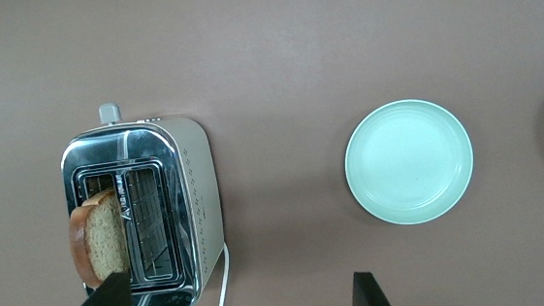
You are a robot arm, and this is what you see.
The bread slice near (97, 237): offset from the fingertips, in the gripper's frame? Left 18.8 cm, down 7.7 cm, forward 26.4 cm
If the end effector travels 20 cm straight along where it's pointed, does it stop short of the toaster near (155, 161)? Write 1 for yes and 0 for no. 1
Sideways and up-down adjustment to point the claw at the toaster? Left 12.4 cm, up 0.8 cm
